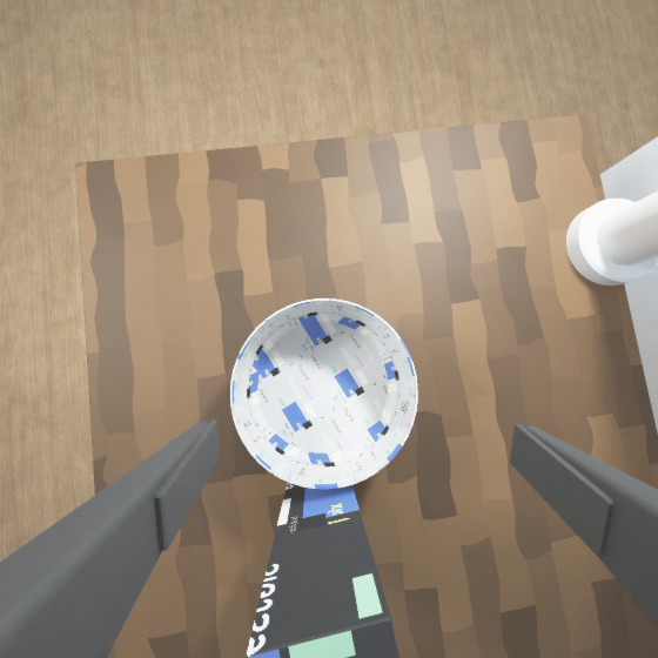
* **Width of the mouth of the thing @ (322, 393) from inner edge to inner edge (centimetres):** 15.0
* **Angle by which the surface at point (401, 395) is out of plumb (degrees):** 13
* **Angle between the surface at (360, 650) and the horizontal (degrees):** 0
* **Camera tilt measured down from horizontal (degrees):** 84
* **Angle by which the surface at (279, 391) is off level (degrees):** 0
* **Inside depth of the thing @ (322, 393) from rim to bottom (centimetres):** 5.6
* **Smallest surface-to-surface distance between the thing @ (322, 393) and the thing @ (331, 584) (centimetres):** 0.8
